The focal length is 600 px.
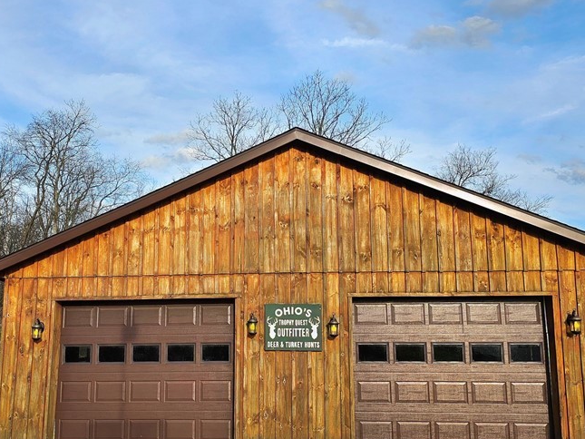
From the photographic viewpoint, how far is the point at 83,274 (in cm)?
1005

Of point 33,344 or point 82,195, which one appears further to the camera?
point 82,195

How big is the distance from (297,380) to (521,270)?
12.9 ft

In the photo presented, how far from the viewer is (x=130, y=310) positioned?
10.0 metres

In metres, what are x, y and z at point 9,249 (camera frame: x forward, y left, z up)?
(41.95, 20.56, -2.21)

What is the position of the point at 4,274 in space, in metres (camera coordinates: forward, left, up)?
(10.06, 5.04, -0.96)

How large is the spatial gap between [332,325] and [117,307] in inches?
145

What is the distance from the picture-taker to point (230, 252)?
9.99 m

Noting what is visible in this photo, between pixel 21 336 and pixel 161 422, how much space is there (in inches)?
112

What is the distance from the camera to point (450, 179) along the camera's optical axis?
116 feet

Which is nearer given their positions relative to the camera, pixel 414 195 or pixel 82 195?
pixel 414 195

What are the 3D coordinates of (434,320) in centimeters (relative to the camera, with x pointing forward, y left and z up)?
(971, -228, -164)

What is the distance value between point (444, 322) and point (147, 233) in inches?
203

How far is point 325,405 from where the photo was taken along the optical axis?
9354 mm

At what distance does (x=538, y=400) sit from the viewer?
942 centimetres

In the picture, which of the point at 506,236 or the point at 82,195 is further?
the point at 82,195

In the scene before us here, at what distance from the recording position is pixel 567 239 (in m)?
9.61

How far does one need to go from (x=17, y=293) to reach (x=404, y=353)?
6622 millimetres

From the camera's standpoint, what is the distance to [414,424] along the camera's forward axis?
941 centimetres

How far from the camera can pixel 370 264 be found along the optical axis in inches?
386

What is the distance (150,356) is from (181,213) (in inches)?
98.1
